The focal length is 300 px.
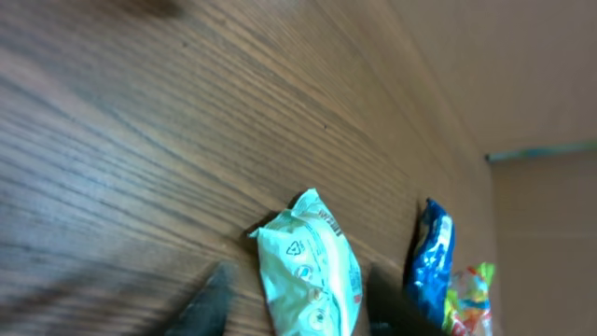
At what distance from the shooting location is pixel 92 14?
0.519 feet

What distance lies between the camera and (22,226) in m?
0.12

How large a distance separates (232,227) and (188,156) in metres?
0.05

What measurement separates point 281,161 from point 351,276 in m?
0.10

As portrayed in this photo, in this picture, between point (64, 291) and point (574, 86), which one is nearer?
point (64, 291)

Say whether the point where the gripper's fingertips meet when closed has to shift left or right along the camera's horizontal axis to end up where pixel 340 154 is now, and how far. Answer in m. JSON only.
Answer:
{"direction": "right", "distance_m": 0.045}

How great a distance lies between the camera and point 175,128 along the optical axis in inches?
7.13

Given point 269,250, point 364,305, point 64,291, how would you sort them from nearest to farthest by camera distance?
point 64,291 < point 269,250 < point 364,305

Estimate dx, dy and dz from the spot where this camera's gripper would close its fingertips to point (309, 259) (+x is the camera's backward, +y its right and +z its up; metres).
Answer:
(-0.097, 0.009, -0.024)

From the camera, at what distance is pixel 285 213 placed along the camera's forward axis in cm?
22.0

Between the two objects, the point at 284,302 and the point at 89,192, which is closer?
the point at 89,192

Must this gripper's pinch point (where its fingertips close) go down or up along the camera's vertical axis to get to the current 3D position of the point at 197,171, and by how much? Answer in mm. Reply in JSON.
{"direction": "up", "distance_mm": 32}

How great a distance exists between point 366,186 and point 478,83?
415 millimetres

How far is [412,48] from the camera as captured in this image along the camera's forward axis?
0.52 meters

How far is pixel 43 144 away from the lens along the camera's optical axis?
0.13 m

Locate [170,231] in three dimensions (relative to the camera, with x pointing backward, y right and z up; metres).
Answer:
(-0.169, -0.070, -0.037)

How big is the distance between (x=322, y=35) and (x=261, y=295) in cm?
25.6

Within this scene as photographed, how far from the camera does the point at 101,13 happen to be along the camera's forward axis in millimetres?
161

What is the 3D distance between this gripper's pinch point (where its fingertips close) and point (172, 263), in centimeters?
10.1

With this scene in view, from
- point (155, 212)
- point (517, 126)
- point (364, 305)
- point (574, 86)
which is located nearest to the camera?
point (155, 212)

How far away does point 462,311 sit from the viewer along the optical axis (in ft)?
1.23

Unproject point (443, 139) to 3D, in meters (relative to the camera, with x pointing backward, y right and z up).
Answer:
(-0.557, 0.273, 0.050)

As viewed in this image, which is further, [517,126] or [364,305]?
[517,126]

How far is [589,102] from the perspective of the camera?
0.58 metres

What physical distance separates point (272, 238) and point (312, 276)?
3.5 centimetres

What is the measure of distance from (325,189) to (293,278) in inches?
4.12

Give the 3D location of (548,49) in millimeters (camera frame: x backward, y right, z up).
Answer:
(-495, 417, 193)
